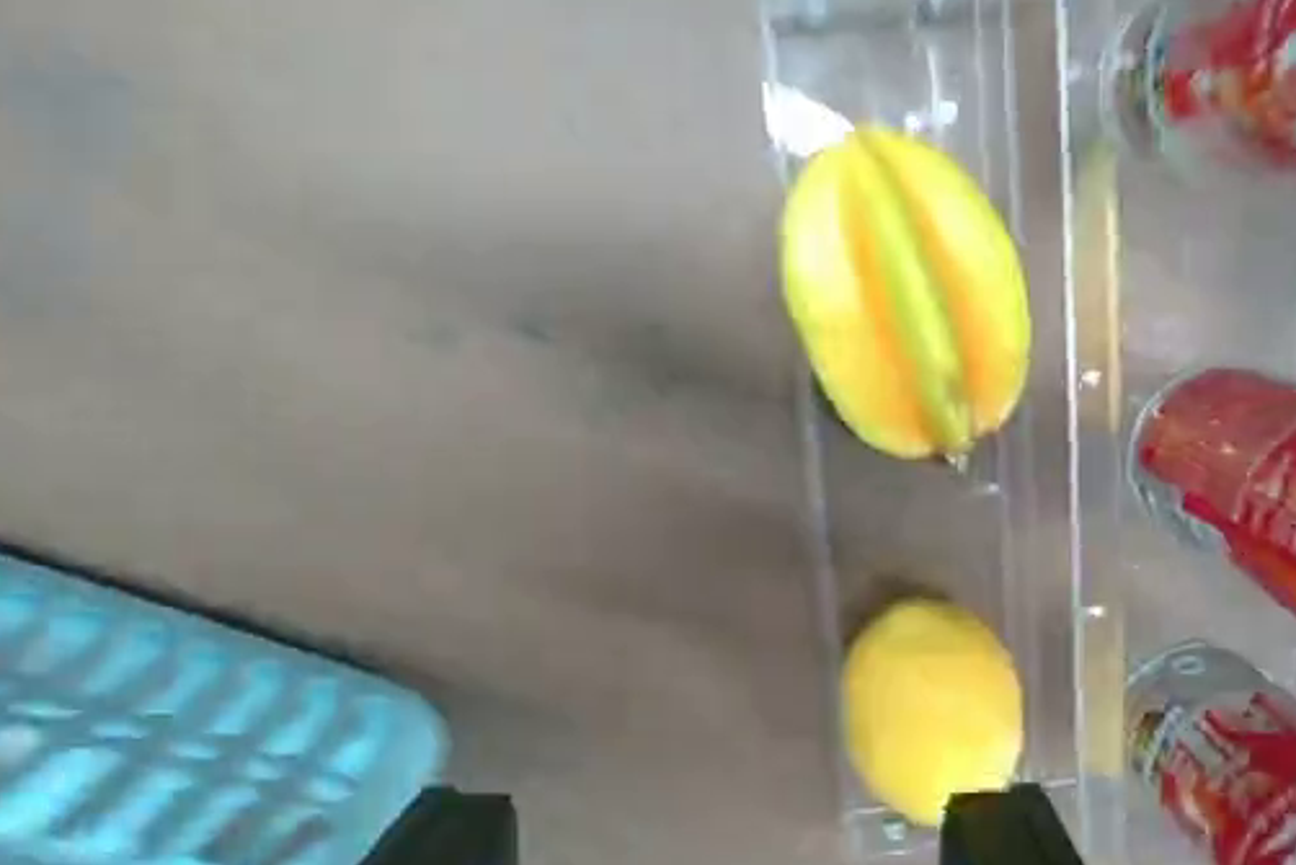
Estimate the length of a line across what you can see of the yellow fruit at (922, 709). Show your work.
True span ≈ 6.8 cm
Edges: (847, 752), (1011, 659)
Span in the image = sqrt((1011 - 847)^2 + (752 - 659)^2) = 189 px
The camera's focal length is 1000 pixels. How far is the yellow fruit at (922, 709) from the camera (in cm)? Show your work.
Distance = focal length * true span / span in the image = 1000 * 6.8 / 189 = 36.0 cm
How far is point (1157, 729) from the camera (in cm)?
29.3
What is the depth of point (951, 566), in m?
0.381
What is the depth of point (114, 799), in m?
0.233
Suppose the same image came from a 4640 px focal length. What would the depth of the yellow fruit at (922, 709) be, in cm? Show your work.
Distance = focal length * true span / span in the image = 4640 * 6.8 / 189 = 166.9 cm
